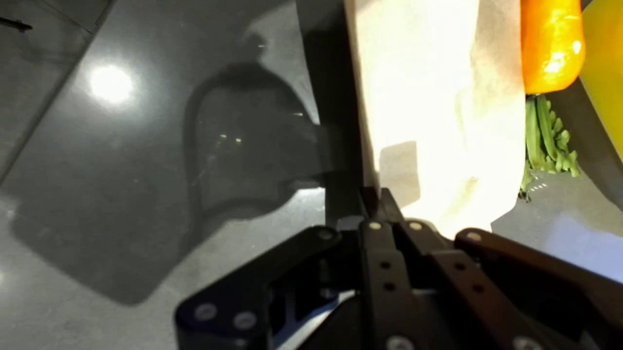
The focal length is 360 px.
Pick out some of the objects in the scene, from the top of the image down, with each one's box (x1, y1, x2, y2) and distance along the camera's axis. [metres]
- orange bell pepper: [521, 0, 586, 94], 0.175 m
- green leafy vegetable: [519, 95, 580, 201], 0.216 m

